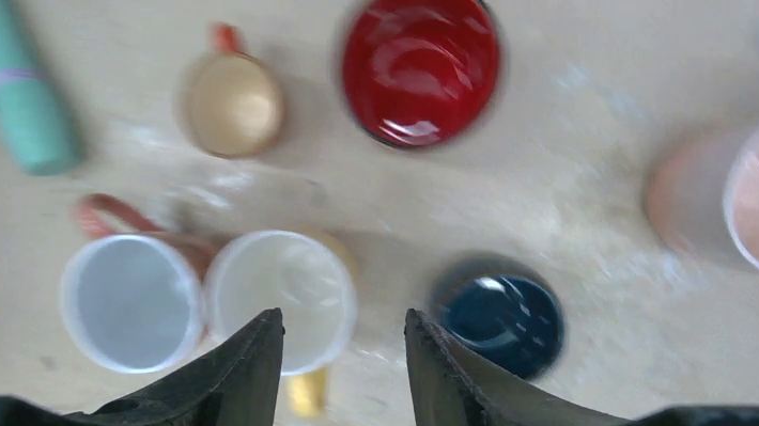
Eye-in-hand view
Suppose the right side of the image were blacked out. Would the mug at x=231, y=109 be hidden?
No.

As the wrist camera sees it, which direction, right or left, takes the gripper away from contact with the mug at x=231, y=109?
Right.

